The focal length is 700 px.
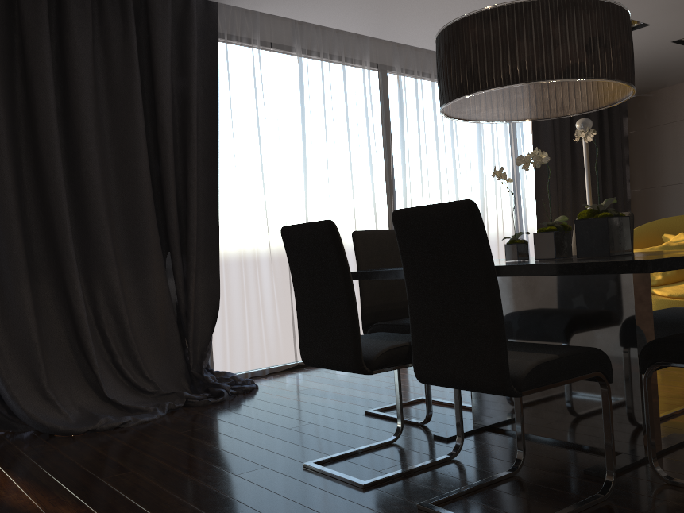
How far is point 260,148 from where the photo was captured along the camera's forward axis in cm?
517

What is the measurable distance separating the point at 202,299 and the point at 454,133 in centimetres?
313

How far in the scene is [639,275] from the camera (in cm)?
252

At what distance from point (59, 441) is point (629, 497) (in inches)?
109

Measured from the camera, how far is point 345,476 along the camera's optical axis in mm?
2602

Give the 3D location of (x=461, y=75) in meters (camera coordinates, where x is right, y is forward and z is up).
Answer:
(0.46, 2.67, 0.70)

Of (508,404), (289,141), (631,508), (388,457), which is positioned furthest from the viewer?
(289,141)

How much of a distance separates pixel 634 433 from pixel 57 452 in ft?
8.53

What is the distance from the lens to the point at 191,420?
387 centimetres

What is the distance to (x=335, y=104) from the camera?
18.9ft

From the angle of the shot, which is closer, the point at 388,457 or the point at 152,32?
the point at 388,457

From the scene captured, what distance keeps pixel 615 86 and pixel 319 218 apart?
321cm

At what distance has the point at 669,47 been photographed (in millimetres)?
6009

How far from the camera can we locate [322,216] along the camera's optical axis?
5.57 meters

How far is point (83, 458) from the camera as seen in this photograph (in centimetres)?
326

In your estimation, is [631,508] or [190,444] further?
[190,444]

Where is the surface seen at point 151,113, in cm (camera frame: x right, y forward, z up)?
(-122, 461, 92)

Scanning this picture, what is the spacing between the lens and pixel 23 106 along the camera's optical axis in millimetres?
4058

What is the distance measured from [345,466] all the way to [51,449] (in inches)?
62.5

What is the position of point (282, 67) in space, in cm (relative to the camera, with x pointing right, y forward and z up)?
(-45, 539, 144)

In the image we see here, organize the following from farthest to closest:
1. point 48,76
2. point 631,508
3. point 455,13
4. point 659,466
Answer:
1. point 455,13
2. point 48,76
3. point 659,466
4. point 631,508

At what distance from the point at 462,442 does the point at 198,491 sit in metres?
1.03

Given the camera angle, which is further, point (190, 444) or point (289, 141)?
point (289, 141)
